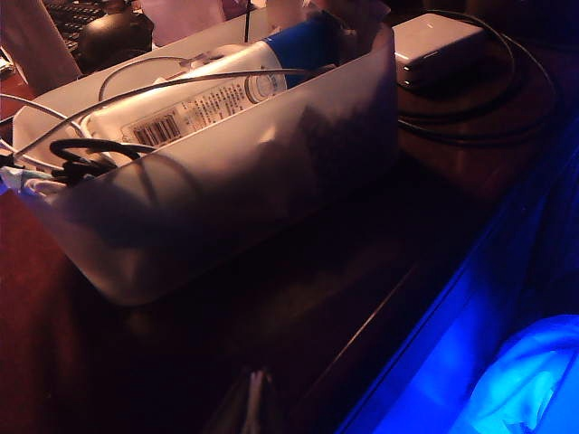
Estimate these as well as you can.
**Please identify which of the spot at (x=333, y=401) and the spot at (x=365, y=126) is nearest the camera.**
Looks like the spot at (x=333, y=401).

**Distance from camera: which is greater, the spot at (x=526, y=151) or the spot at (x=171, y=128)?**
The spot at (x=526, y=151) is further away.

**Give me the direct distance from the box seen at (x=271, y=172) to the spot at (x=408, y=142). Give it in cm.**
approx 12.6 centimeters

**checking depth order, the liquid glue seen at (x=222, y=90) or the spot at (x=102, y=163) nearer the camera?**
It looks like the spot at (x=102, y=163) is nearer.

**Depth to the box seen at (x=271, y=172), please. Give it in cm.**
It's about 23.0 centimeters away.

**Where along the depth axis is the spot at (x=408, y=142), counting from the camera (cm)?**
Estimated at 30.4 centimeters.

